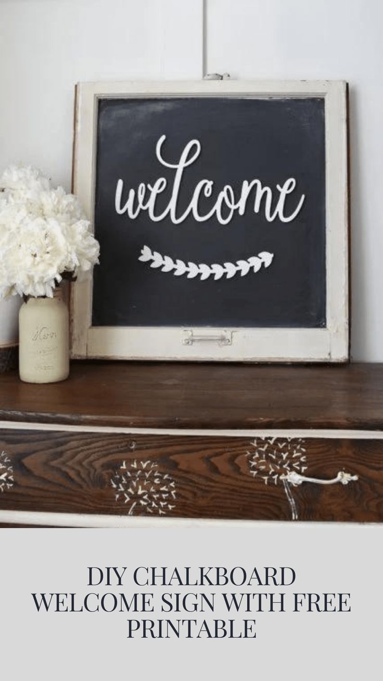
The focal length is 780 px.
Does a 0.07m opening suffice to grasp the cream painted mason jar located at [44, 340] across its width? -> no
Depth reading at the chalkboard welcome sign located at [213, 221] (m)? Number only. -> 1.66
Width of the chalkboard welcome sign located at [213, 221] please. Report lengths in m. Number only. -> 0.59
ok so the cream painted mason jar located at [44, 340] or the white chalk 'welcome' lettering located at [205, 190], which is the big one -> white chalk 'welcome' lettering
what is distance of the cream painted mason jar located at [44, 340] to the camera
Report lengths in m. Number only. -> 1.47
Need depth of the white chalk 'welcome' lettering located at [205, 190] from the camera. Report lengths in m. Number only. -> 1.66
